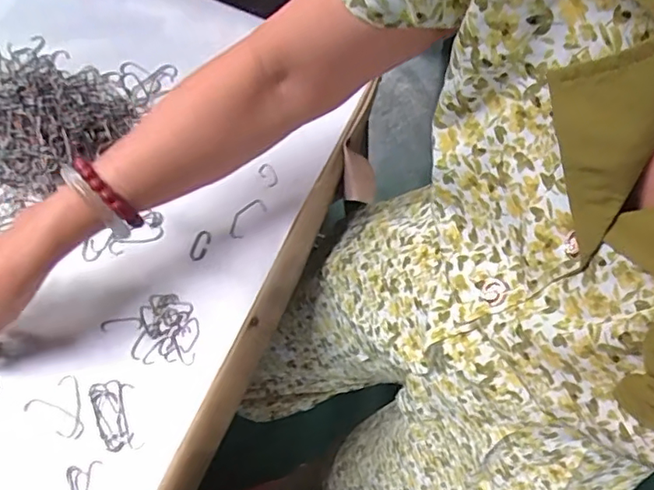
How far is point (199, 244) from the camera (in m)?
0.50
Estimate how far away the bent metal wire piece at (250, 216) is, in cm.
51.1
